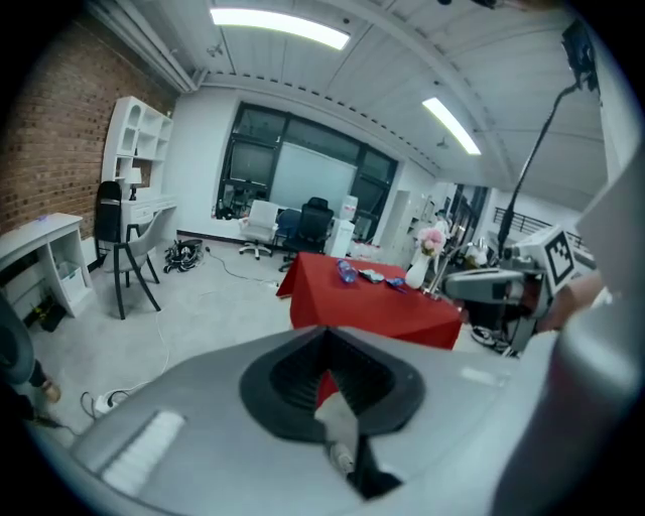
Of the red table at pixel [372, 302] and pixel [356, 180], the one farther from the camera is pixel [356, 180].
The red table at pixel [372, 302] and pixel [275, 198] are 2.80 m apart.
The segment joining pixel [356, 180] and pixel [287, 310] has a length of 2.92 m.
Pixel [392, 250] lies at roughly 3.21 m from the camera.
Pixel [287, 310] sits 1.44 m from the camera.
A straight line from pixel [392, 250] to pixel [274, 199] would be 2.71 m long.
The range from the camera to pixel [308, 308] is 0.51 m.
